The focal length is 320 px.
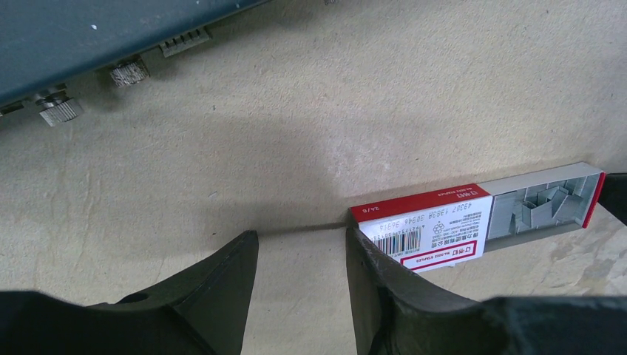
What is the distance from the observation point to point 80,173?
0.12 m

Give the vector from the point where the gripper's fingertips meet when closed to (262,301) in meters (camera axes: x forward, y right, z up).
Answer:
(0.021, -0.022, -0.039)

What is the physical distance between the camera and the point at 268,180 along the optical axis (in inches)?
5.53

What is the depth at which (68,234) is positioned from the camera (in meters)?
0.13

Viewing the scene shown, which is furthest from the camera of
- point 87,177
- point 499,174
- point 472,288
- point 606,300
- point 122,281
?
point 472,288

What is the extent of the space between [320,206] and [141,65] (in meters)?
0.09

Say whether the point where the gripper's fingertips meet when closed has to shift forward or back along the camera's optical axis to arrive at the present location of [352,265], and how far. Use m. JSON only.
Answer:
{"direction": "back", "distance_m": 0.025}

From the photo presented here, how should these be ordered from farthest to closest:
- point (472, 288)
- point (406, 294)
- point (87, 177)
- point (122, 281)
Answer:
point (472, 288) > point (122, 281) > point (87, 177) > point (406, 294)

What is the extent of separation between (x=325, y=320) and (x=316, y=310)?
11 mm

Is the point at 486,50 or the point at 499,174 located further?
the point at 499,174

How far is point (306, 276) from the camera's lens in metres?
0.17

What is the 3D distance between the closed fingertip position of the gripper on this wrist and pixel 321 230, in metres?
0.01

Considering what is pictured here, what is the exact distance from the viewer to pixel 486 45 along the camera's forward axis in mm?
135

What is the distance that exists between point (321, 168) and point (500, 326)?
0.12 meters

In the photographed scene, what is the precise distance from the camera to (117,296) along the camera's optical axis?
15.0cm

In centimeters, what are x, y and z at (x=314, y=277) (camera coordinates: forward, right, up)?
(16.9, -0.2, -5.2)

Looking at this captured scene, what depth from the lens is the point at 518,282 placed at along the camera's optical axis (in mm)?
209

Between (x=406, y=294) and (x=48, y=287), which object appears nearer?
(x=406, y=294)

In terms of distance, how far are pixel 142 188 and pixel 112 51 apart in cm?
7.2

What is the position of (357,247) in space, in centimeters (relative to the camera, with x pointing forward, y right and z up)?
(11.6, 1.4, -2.4)

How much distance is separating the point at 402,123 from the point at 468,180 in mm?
52

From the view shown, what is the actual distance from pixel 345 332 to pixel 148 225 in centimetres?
12.9

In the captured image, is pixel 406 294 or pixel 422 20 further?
pixel 422 20

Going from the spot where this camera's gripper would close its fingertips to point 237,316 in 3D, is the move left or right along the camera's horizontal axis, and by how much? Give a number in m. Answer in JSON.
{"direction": "left", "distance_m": 0.020}

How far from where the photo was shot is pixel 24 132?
0.11m

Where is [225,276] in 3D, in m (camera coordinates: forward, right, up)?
(0.095, -0.028, -0.029)

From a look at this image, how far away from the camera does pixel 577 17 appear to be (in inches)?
5.45
